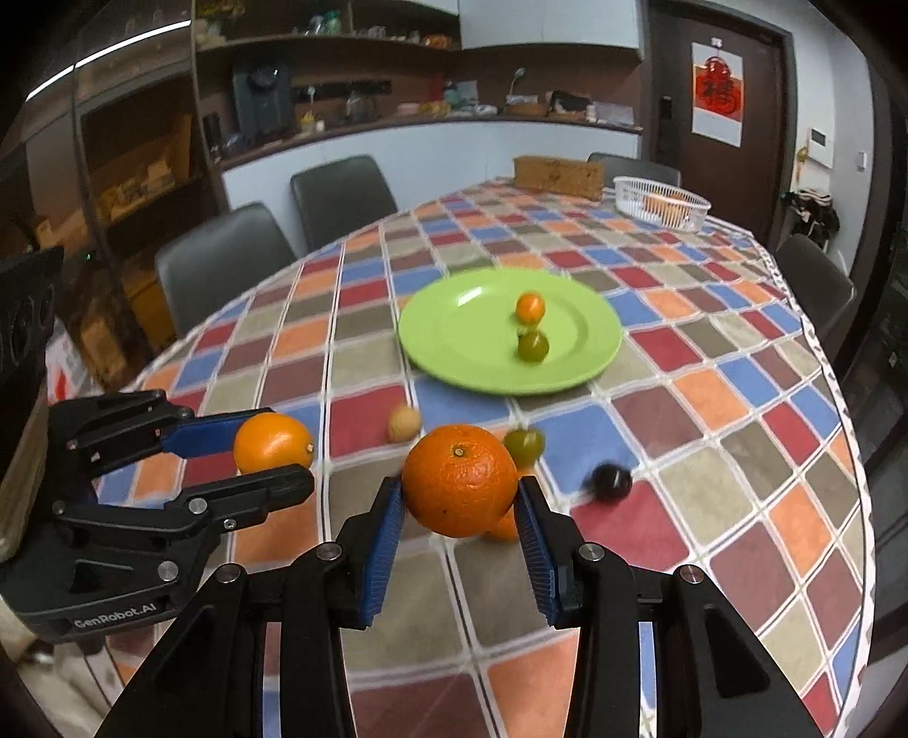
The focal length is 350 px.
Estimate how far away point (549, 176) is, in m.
0.818
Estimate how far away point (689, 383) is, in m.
0.282
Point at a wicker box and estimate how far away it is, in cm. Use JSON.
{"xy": [534, 172], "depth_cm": 83.1}
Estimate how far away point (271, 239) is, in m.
0.799
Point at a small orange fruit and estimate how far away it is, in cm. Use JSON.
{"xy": [458, 477], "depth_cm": 10.4}
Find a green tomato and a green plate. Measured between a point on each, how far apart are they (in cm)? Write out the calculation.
Green tomato: at (525, 444), depth ≈ 22.2 cm
Green plate: at (458, 326), depth ≈ 35.4 cm
Offset across the image ≈ 10.9 cm
Depth offset = 35.4 − 22.2 = 13.2 cm
Straight-line distance = √(offset across the image² + depth offset²) = √(10.9² + 13.2²) = 17.1 cm
